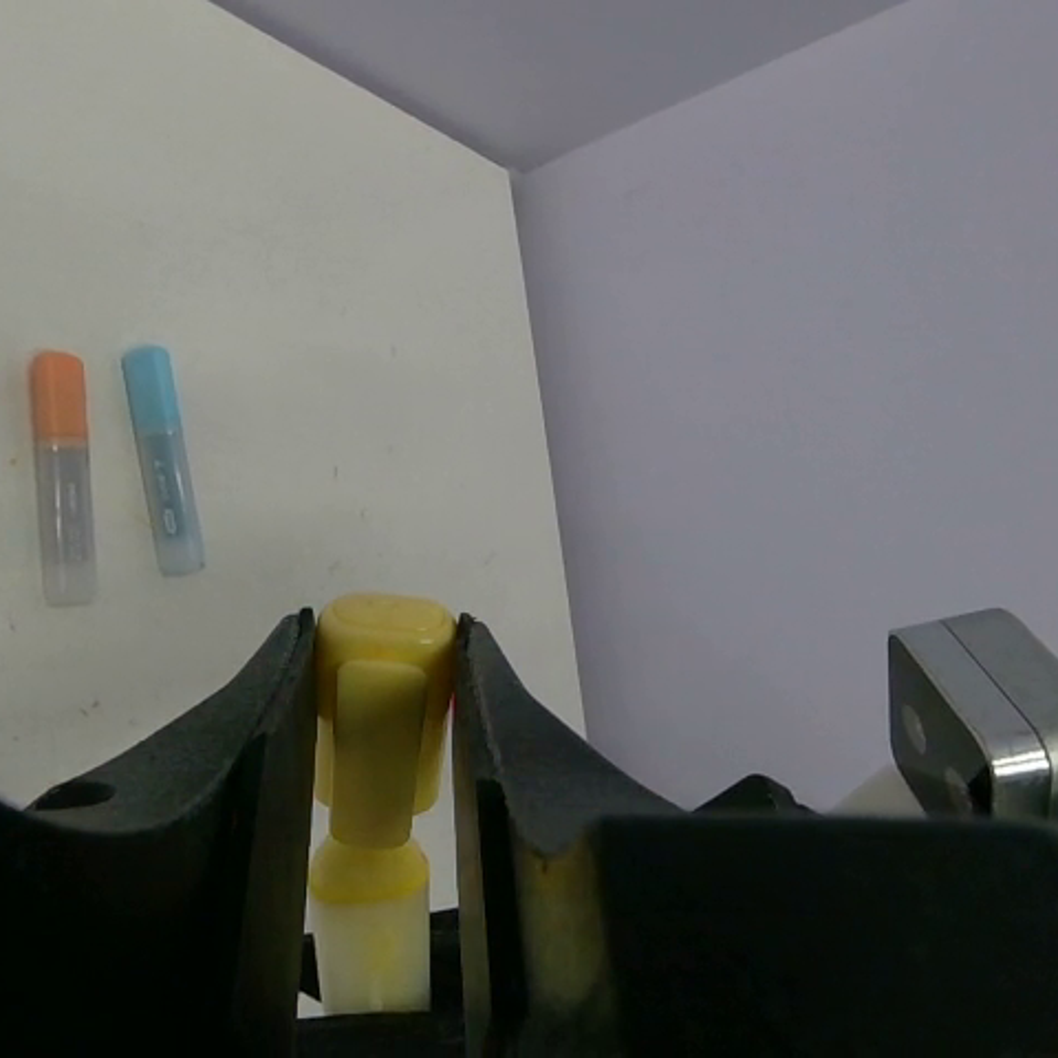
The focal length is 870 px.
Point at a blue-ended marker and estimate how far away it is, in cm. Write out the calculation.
Position in the image: (148, 373)
Edge pixels: (143, 346), (184, 574)
Span in the image = √((184 - 143)² + (574 - 346)²) = 232 px
Actual span ≈ 12.0 cm
Depth = focal length × actual span / span in the image = 870 × 12.0 / 232 = 45.0 cm
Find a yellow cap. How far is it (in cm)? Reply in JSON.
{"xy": [397, 699], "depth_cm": 13.6}
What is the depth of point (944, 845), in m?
0.033
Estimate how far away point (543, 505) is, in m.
0.776
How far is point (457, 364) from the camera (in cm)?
69.5
